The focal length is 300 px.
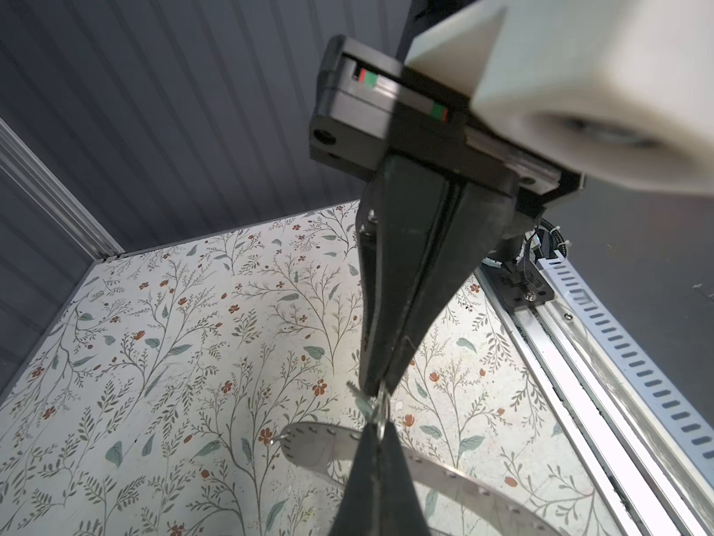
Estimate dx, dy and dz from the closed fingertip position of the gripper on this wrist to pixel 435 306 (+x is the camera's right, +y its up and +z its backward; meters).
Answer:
(0.022, 0.038, -0.009)

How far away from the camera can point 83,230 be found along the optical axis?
675 millimetres

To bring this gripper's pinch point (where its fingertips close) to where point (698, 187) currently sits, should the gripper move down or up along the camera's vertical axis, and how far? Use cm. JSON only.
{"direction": "up", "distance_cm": 6.1}

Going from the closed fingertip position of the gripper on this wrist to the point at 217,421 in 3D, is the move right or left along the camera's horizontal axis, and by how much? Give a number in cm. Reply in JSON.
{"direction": "left", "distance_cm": 17.4}

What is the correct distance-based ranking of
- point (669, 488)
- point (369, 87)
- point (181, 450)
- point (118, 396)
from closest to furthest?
1. point (369, 87)
2. point (669, 488)
3. point (181, 450)
4. point (118, 396)

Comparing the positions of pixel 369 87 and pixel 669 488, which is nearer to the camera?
pixel 369 87

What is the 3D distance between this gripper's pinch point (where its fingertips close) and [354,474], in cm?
2.2

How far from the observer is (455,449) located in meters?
0.304

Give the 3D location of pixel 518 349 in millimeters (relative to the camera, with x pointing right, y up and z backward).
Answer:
(202, -95, -362)

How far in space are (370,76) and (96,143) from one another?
0.709 metres

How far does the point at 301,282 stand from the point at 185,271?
24.2cm

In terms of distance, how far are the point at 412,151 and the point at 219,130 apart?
609mm

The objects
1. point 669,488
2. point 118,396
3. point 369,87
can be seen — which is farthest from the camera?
point 118,396

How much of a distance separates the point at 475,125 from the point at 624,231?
1.706 feet

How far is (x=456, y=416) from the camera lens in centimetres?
32.4

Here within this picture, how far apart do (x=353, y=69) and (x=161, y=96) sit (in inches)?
23.97

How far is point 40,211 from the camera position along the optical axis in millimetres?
616

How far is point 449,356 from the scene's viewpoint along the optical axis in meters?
0.372

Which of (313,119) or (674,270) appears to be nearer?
(313,119)

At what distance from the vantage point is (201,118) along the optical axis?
57.7 cm

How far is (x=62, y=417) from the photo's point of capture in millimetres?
426

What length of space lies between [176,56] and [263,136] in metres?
0.169

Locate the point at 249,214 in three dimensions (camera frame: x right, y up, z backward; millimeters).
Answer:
(-247, 115, -719)

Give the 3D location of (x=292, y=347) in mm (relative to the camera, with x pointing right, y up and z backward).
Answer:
(-88, -104, -429)

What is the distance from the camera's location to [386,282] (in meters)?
0.101

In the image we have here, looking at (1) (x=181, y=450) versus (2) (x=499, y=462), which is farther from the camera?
(1) (x=181, y=450)

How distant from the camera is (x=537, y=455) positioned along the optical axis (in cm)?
28.6
